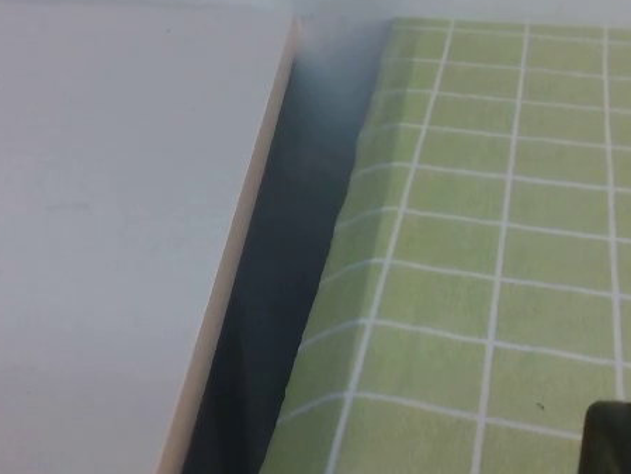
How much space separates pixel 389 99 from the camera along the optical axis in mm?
513

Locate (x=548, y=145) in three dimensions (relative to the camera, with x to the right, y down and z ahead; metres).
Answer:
(0.127, -0.050, 0.465)

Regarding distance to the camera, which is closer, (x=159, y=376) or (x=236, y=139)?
(x=159, y=376)

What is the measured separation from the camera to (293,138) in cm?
67.9

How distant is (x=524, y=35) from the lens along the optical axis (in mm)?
573

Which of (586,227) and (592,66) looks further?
(592,66)

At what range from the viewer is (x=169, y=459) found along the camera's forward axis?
12.45 inches

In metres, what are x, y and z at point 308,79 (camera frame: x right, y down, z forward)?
(-0.005, -0.119, 0.642)

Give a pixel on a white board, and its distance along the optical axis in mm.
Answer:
[38, 252], 402 mm

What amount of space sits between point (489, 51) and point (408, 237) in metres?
0.207

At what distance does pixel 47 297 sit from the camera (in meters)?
0.377

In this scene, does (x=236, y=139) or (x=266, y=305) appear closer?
(x=236, y=139)

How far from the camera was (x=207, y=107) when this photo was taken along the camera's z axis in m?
0.510

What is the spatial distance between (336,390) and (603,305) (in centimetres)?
12.4

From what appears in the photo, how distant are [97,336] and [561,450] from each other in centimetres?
19.0

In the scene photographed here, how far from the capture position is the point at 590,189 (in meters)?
0.432

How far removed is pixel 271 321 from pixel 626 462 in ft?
2.417

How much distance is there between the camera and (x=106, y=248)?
40.5 centimetres
